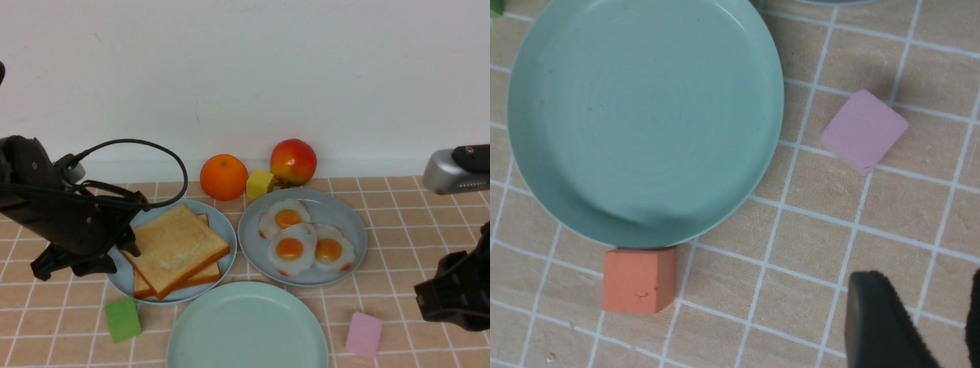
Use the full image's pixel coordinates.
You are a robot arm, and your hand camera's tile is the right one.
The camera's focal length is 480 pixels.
What's the depth of the point at (972, 134) in this frame?
=> approximately 0.29 metres
How far does the orange-red block at (639, 281) lie from the point of view of this shot?
=> approximately 0.29 metres
For this image, determine the depth of the cloth at (931, 281).
=> approximately 0.29 metres
Distance between the orange-red block at (639, 281) and the point at (561, 250) please
=> approximately 0.08 metres
Give me the depth of the point at (523, 330).
=> approximately 0.34 metres
